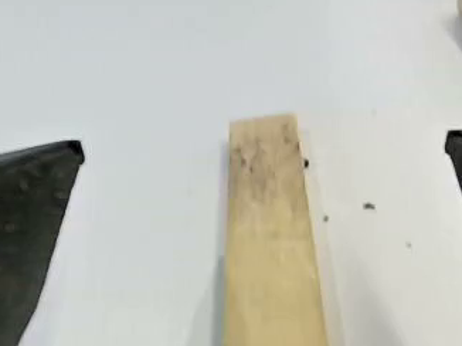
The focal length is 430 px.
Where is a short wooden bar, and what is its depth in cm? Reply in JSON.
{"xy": [278, 321], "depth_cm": 11.4}
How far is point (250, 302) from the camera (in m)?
0.119
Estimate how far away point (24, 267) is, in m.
0.075
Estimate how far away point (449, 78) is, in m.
0.195
